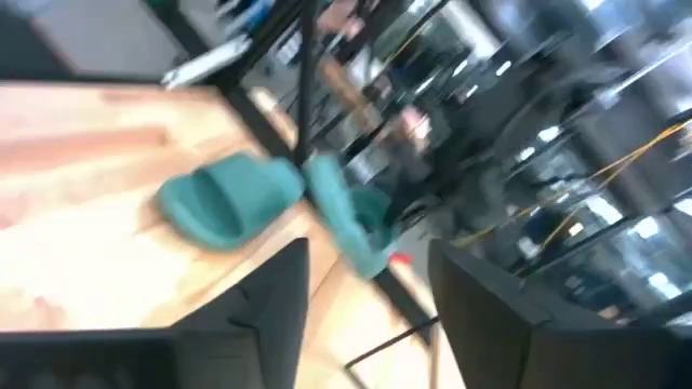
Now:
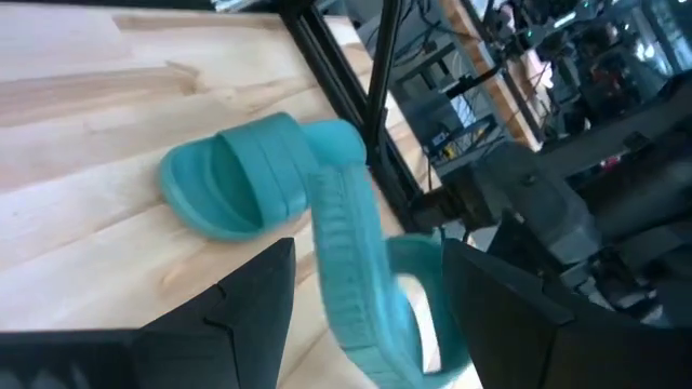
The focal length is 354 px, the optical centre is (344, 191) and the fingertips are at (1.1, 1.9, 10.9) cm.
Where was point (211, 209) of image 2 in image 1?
[206, 223]
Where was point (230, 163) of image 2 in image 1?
[209, 190]
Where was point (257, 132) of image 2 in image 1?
[228, 164]
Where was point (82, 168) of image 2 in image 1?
[98, 197]
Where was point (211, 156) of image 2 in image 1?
[193, 186]
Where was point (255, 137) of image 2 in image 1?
[228, 168]
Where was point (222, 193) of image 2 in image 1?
[209, 212]
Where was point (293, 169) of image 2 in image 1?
[259, 190]
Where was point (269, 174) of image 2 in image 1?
[244, 194]
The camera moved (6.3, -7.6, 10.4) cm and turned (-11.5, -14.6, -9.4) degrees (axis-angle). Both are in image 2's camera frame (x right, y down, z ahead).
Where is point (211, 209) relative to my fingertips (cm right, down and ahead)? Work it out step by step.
In image 1: (206, 223)
Lens distortion: small
Corrected for the turn = (206, 223) rotated by (11.5, 14.6, 9.4) degrees = (304, 137)
Shift in x = 304 - 211 = 93 px
Pixels from centre = 304 - 344 = -40 px
Depth = (focal length · move right - pixels from centre · move ahead) / shift = (354 · 6.3 - (-40) · 10.4) / 93 = (2230.2 - (-416)) / 93 = 2646.2 / 93 = 28.5 cm
Right of the camera = (x - centre x) · depth / focal length = (211 - 344) · 28.5 / 354 = -10.7 cm
Down from the camera = (y - centre y) · depth / focal length = (209 - 191) · 28.5 / 354 = 1.4 cm
Offset = (right, down, depth) - fingertips = (-10.7, 1.4, 28.5) - (1.1, 1.9, 10.9) = (-11.8, -0.5, 17.6) cm
Between the fingers? no
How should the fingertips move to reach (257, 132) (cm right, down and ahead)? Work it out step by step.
In image 1: (228, 164)
Lens distortion: small
Corrected for the turn = (228, 164) rotated by (11.5, 14.6, 9.4) degrees = (331, 82)
Shift in x = 331 - 257 = 74 px
Pixels from centre = 331 - 344 = -13 px
Depth = (focal length · move right - pixels from centre · move ahead) / shift = (354 · 6.3 - (-13) · 10.4) / 74 = (2230.2 - (-135.2)) / 74 = 2365.4 / 74 = 32.0 cm
Right of the camera = (x - centre x) · depth / focal length = (257 - 344) · 32.0 / 354 = -7.9 cm
Down from the camera = (y - centre y) · depth / focal length = (132 - 191) · 32.0 / 354 = -5.3 cm
Offset = (right, down, depth) - fingertips = (-7.9, -5.3, 32.0) - (1.1, 1.9, 10.9) = (-9.0, -7.2, 21.1) cm
Between the fingers? no
